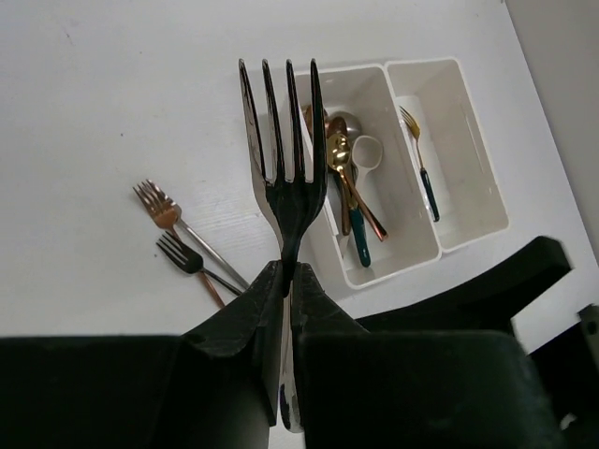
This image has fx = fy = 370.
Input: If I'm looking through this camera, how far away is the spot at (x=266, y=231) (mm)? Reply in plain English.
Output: The depth at the spot at (x=266, y=231) is 489 mm.
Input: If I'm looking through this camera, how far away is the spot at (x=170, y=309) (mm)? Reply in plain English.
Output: The depth at the spot at (x=170, y=309) is 432 mm.
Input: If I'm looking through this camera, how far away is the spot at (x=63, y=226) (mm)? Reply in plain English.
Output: The depth at the spot at (x=63, y=226) is 406 mm.
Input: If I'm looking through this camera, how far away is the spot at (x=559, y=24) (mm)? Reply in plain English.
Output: The depth at the spot at (x=559, y=24) is 678 mm.
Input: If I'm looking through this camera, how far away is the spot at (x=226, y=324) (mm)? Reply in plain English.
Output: The depth at the spot at (x=226, y=324) is 84 mm.
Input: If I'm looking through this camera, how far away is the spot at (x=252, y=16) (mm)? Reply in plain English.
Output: The depth at the spot at (x=252, y=16) is 533 mm.
